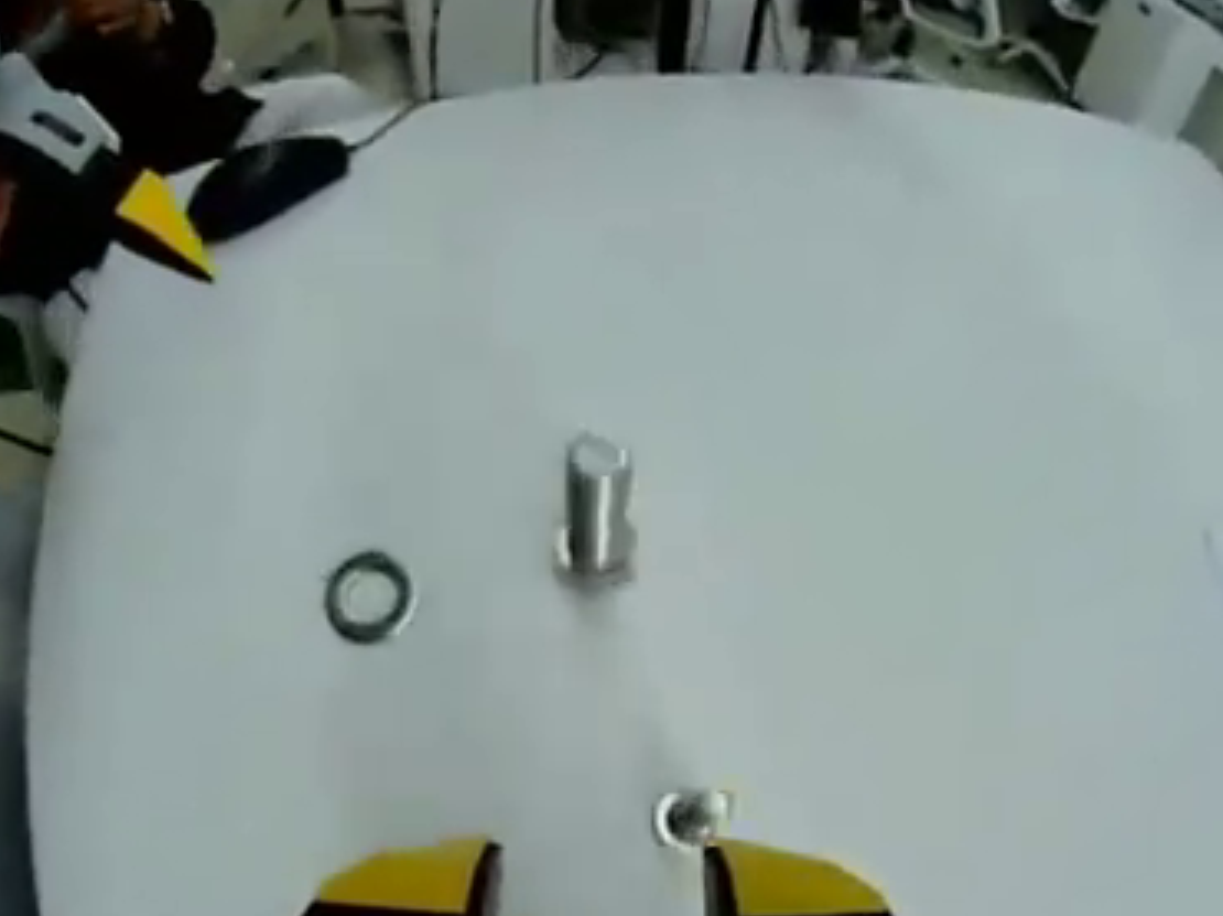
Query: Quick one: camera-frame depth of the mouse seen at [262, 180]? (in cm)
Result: Approximately 34 centimetres.
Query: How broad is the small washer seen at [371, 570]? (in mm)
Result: roughly 33 millimetres
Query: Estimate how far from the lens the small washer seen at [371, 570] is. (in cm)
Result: It's 25 centimetres away.
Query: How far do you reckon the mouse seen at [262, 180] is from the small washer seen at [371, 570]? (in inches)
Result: Straight line: 10 inches.
